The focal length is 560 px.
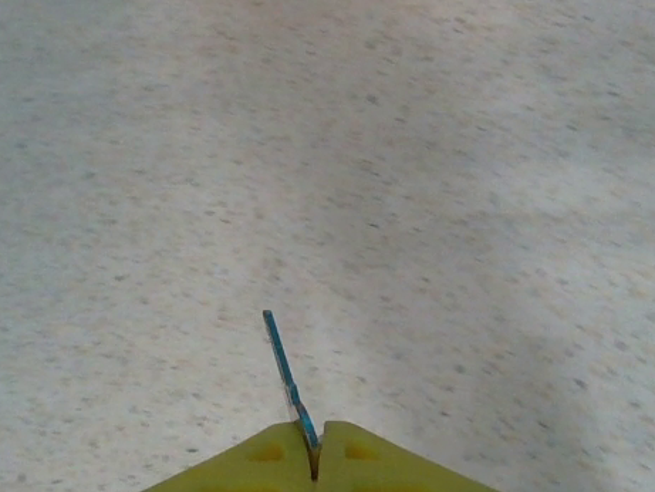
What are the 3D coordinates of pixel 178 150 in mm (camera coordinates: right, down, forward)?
(-91, -58, 334)

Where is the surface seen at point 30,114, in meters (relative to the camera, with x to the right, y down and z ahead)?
(-0.211, -0.094, 0.386)

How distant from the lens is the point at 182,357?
308 millimetres

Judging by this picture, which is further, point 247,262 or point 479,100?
point 247,262

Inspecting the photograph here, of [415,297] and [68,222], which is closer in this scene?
[415,297]

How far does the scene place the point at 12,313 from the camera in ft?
1.175

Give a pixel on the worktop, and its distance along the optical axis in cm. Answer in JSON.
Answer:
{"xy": [490, 185], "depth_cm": 26.7}

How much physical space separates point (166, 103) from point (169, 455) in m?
0.209

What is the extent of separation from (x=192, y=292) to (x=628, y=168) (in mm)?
227

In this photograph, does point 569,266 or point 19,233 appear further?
point 19,233

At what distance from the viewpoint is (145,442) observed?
30.6 cm

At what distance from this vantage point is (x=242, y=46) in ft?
1.087

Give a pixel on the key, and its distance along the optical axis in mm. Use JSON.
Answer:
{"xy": [287, 371], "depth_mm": 283}

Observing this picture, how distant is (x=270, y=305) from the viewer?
0.295 meters

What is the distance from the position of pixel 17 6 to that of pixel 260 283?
1.004ft

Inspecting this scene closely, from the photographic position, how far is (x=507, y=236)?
26.0 centimetres

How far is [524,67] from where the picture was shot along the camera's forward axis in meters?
0.271

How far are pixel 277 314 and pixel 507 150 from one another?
0.141m

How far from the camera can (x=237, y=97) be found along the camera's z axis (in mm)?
326
